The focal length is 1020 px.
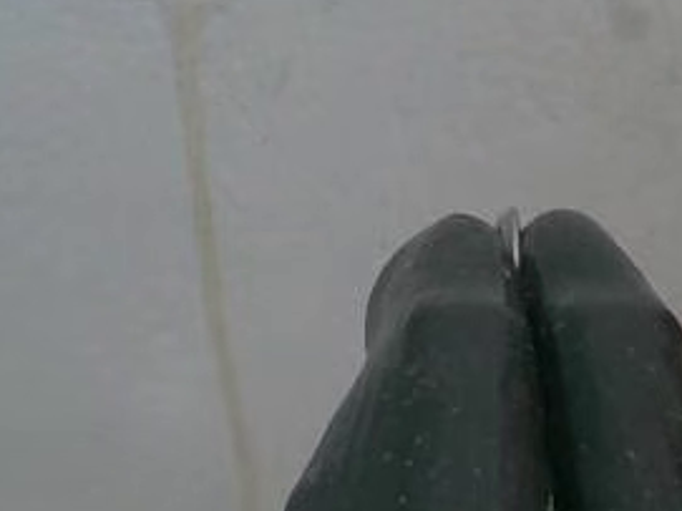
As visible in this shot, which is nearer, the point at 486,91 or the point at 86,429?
the point at 486,91

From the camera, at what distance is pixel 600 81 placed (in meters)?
0.396

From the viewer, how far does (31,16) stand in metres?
0.415

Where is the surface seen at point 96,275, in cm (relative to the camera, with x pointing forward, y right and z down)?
(47.6, -11.1, 0.9)

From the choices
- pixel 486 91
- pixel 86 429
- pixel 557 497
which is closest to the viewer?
pixel 557 497

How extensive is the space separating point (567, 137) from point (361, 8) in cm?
9.9

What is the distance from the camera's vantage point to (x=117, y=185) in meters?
0.450

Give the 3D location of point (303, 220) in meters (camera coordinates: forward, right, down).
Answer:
(0.448, -0.016, -0.016)

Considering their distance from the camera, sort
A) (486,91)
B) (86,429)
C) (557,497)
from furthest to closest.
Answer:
(86,429), (486,91), (557,497)

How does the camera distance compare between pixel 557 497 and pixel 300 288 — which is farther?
pixel 300 288

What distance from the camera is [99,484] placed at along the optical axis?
543 mm

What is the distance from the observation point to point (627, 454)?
0.064 meters

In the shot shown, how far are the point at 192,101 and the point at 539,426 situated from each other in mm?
373

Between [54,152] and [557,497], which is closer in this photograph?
[557,497]

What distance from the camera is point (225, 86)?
0.419 meters

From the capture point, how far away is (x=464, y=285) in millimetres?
78

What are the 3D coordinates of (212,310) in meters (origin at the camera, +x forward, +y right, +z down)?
(0.478, -0.059, 0.025)

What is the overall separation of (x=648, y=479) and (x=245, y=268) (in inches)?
16.01

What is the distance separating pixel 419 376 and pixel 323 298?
1.311 ft

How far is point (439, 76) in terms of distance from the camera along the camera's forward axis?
15.93 inches

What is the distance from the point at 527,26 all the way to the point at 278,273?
159 mm

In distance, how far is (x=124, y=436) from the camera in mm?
524

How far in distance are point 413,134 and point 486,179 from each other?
0.121 ft
